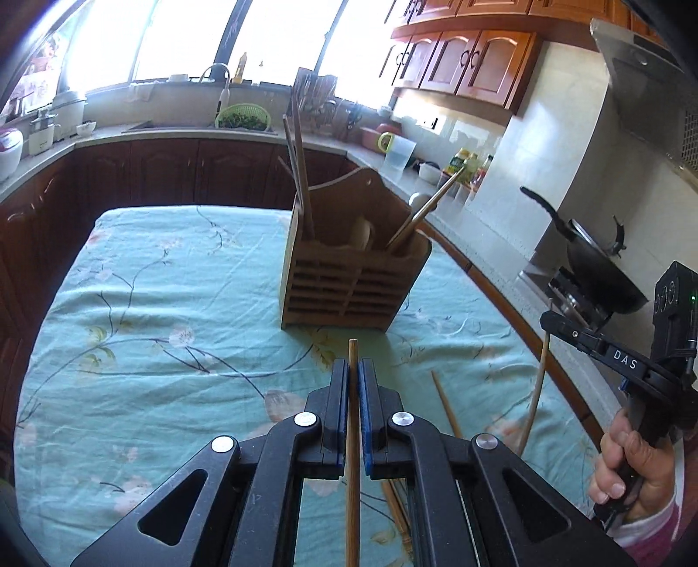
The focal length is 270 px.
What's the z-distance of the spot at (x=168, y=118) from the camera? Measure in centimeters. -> 108.5
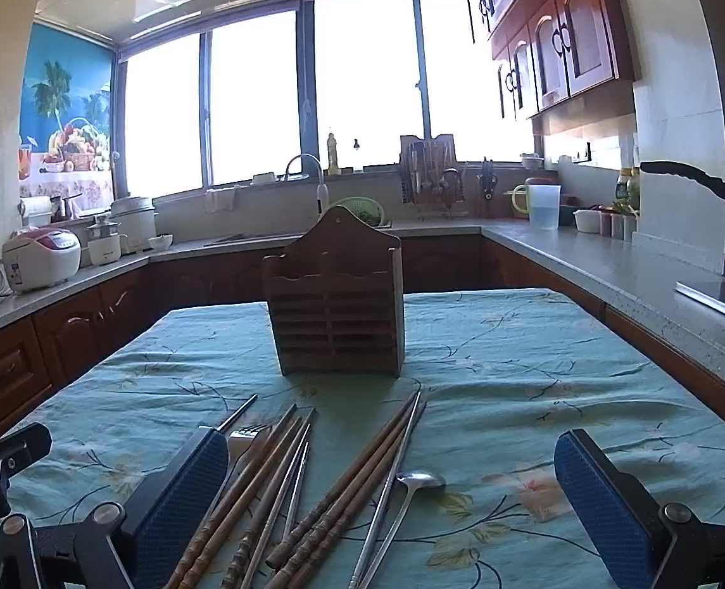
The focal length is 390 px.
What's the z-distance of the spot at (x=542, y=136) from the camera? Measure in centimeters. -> 186.6
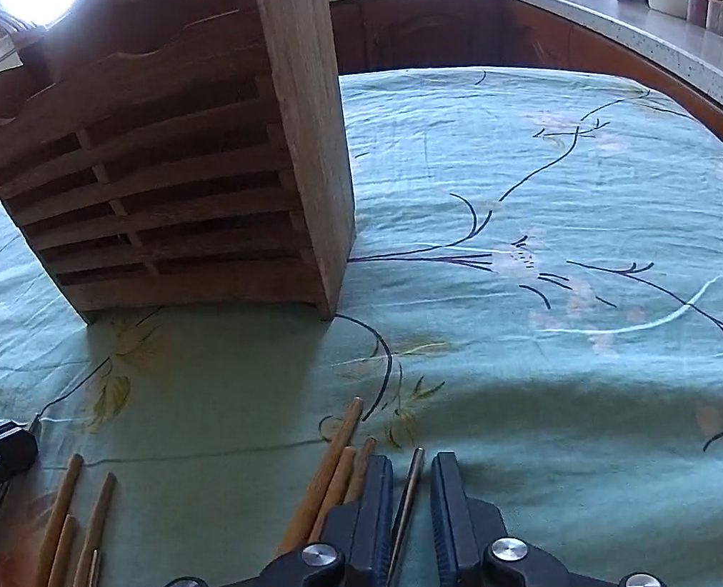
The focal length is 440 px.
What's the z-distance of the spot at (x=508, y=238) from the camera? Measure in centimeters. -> 17.9
